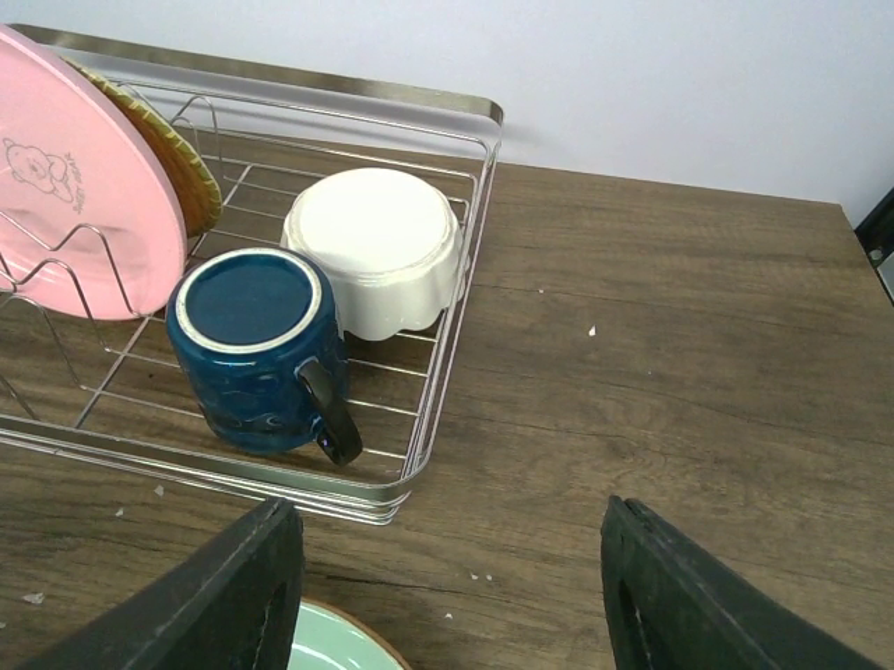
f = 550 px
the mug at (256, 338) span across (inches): 3.1
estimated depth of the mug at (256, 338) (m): 0.258
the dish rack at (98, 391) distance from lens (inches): 14.0
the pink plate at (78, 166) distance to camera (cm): 31.3
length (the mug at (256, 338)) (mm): 115
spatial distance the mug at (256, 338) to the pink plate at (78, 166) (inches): 6.6
